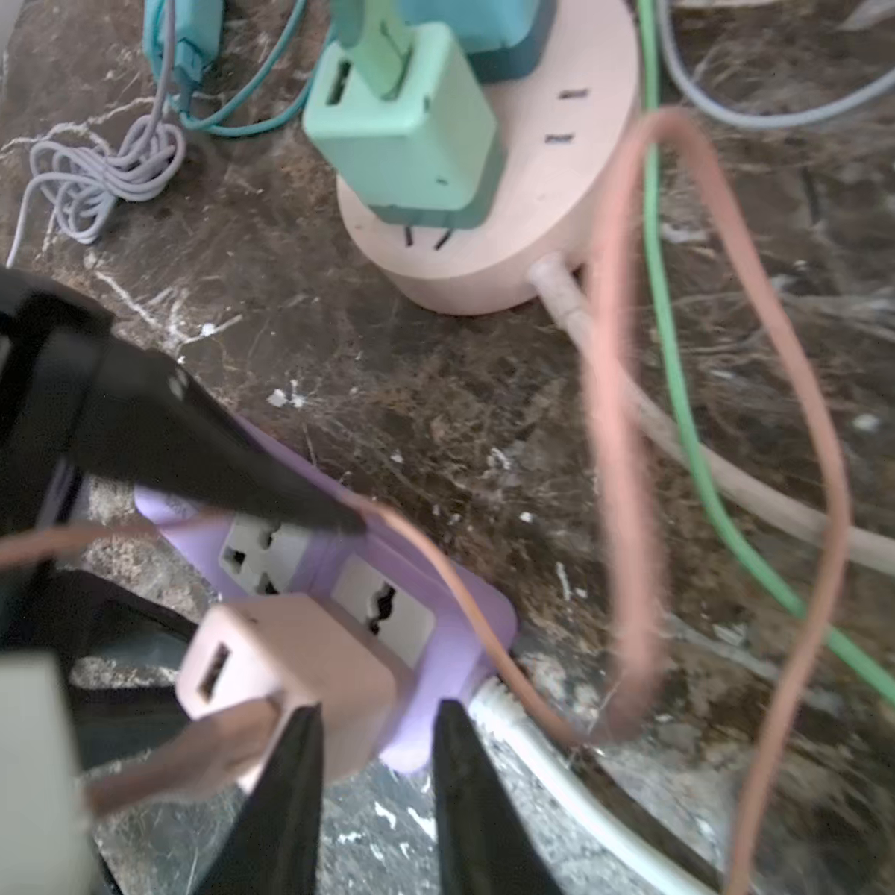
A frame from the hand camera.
Query: From the camera's view, to catch the purple strip at <450, 654> before it topples sideways into the pink plug at <283, 673>, put the support on its left or right side?
(A) left (B) right
Result: A
Query: To push the pink plug at <283, 673> away from the purple strip at <450, 654>, which side of the pink plug at <283, 673> does my hand go on, left or right, from the camera's view?
(A) left (B) right
Result: B
